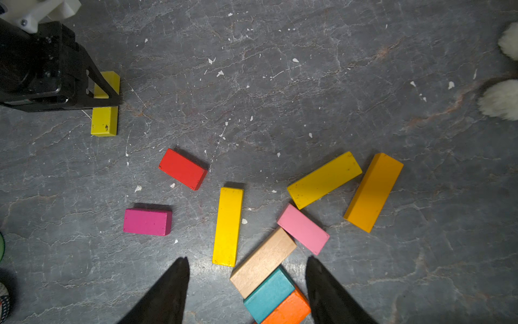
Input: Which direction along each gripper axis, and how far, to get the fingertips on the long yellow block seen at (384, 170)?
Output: right by 16.5 centimetres; down by 2.2 centimetres; forward by 13.8 centimetres
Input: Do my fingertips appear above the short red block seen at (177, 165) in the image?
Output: no
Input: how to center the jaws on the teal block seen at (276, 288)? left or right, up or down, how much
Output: right by 3.0 centimetres; down by 14.2 centimetres
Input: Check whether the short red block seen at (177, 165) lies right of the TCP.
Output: no
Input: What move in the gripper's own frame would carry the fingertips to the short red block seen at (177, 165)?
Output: left by 10.2 centimetres; down by 2.6 centimetres; forward by 15.5 centimetres
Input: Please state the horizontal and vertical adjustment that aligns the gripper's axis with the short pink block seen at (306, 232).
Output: right by 6.8 centimetres; down by 8.7 centimetres
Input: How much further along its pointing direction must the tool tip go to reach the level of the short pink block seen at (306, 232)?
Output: 10.5 centimetres
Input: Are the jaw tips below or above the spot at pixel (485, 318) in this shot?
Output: above
